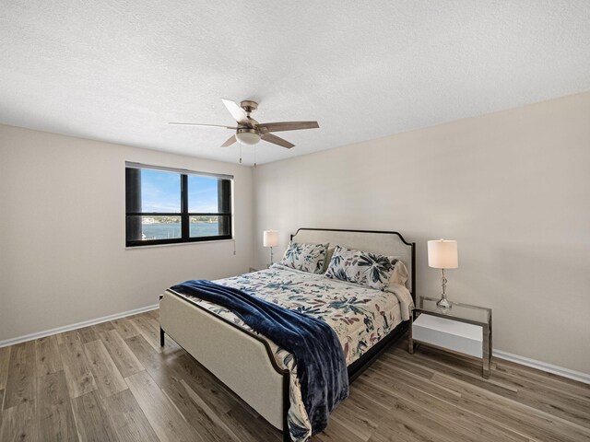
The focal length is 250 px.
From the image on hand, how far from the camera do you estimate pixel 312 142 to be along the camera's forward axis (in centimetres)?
355

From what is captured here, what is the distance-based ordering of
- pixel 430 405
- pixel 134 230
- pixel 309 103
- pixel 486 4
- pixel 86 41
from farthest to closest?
1. pixel 134 230
2. pixel 309 103
3. pixel 430 405
4. pixel 86 41
5. pixel 486 4

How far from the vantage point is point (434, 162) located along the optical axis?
2918 millimetres

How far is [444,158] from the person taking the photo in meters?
2.85

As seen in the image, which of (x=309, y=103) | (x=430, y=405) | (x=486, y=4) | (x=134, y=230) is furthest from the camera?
(x=134, y=230)

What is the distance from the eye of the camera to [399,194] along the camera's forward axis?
3.19m

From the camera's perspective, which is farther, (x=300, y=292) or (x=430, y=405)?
(x=300, y=292)

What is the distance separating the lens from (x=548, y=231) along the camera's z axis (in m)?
2.30

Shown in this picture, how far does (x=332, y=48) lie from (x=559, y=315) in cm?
296

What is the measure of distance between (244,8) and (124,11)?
63cm

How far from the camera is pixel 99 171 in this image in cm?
339

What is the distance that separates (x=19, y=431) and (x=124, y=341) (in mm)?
1189

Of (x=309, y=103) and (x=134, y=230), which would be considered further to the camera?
(x=134, y=230)

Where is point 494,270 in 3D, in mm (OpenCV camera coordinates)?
(2033, 502, 2562)

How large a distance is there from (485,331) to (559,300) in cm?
76

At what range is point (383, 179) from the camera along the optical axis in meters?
3.33

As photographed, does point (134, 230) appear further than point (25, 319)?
Yes

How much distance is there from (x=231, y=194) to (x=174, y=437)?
3.85 meters

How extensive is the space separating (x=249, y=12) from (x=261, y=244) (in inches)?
163

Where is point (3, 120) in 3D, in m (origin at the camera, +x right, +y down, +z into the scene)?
(-3.08, -1.07, 2.66)

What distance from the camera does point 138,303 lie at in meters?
3.72

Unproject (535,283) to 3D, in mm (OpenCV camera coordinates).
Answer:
(2250, 583, 2357)

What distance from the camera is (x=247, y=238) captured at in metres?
5.15
